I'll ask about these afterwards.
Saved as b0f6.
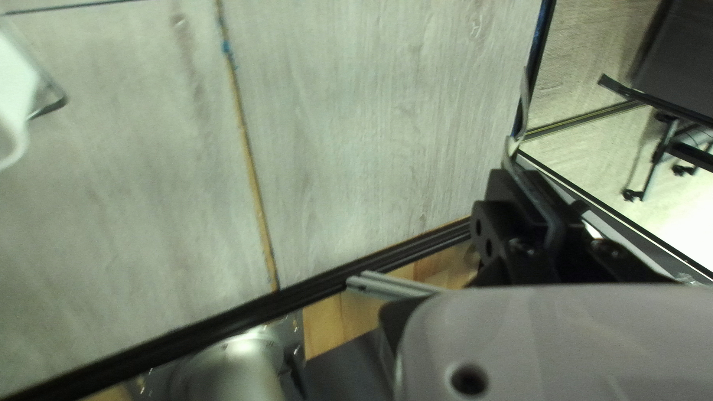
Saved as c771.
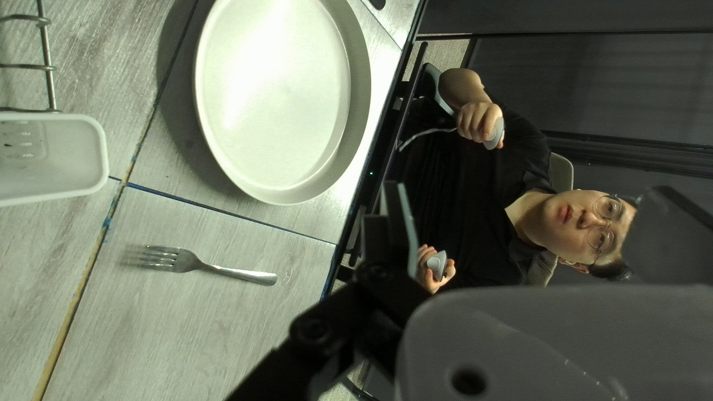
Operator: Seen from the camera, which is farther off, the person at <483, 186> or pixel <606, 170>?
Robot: Pixel <606, 170>.
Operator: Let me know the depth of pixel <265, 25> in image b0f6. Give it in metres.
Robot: Roughly 0.289 metres.
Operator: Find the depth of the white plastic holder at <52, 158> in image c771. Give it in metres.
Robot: Roughly 0.274 metres.
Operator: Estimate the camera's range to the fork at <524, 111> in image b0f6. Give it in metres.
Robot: Roughly 0.469 metres.
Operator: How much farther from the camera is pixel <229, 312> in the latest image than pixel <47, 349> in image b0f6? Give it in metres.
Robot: 0.105 metres.
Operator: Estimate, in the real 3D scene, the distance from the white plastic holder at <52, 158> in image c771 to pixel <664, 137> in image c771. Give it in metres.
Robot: Roughly 2.280 metres.
